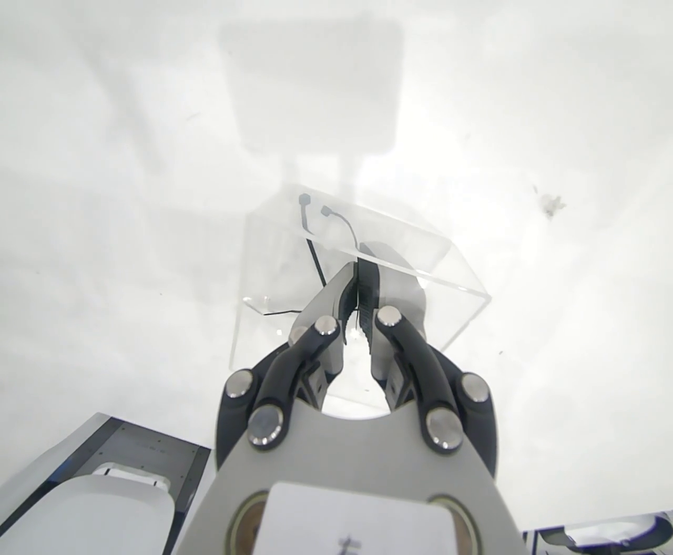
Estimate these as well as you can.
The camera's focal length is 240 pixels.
Question: How far from the surface at column 322, row 186 is the surface at column 269, row 279?
Answer: Estimated: 6.7 cm.

Question: Which sits closer to the camera, the surface at column 477, row 475 or the surface at column 322, row 186, in this frame?
Answer: The surface at column 477, row 475 is in front.

Question: Checking: how far is the surface at column 633, row 410 from my camera right now?
Answer: 18.9 cm or so.

Question: Determine whether the surface at column 468, row 48 is located at a distance greater than 5 cm from the camera.
Answer: yes

Question: For this image, determine the depth of the surface at column 383, row 174.
Answer: Depth: 10.7 cm.

Question: How far does the camera sit from the surface at column 266, row 175?
Answer: 11.0 cm.

Question: Does the surface at column 269, row 279 sit beyond the 20 cm mark from the camera?
Answer: no

